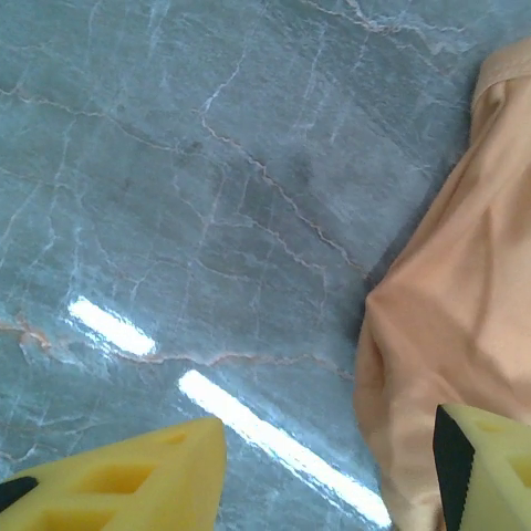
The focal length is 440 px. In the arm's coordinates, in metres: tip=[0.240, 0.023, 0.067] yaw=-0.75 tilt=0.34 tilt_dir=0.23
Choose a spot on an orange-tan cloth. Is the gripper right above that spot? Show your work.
Orange-tan cloth: at (529, 304)
Where the gripper would land: (297, 339)
Gap right in the picture ≈ 0.082 m
Gap up in the picture ≈ 0.009 m
Picture right, in the arm's axes = (cos(yaw), sin(yaw)) = (cos(-0.75), sin(-0.75)) = (0.732, -0.682)
Picture up, in the arm's axes = (-sin(yaw), cos(yaw)) = (0.682, 0.732)
Move = gap right × picture right + gap up × picture up = 0.082 × (0.732, -0.682) + 0.009 × (0.682, 0.732) = (0.066, -0.049) m
Target = tip + move = (0.240, 0.023) + (0.066, -0.049) = (0.306, -0.026) m
Length of the move = √(0.066² + (-0.049)²) = 0.082 m
Lined up (within 0.02 m)? 0.082 ≥ 0.02, so no
